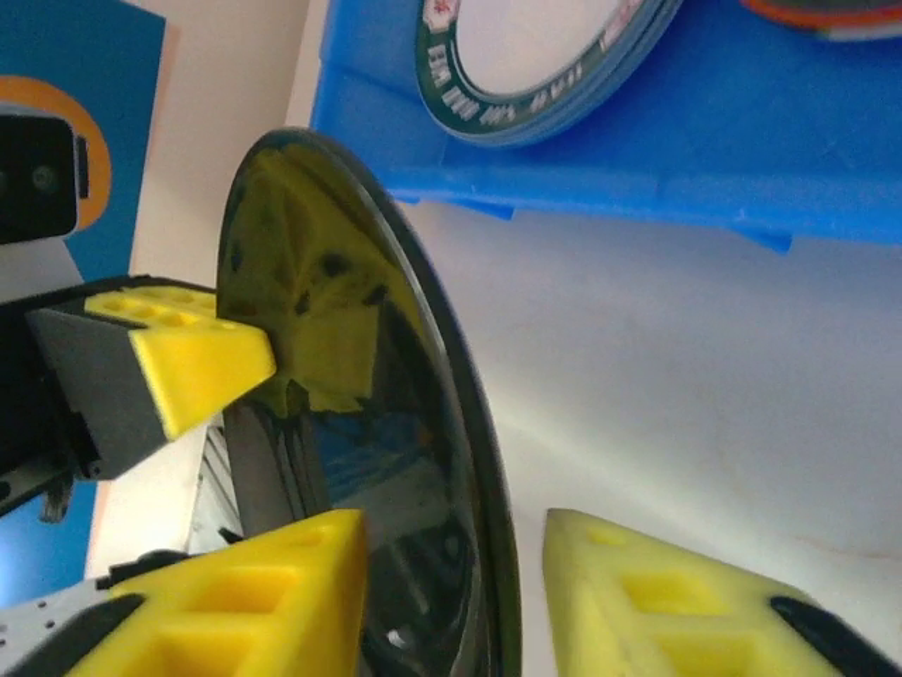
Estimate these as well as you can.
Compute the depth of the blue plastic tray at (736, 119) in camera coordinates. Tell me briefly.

The blue plastic tray at (736, 119) sits about 22.4 cm away.

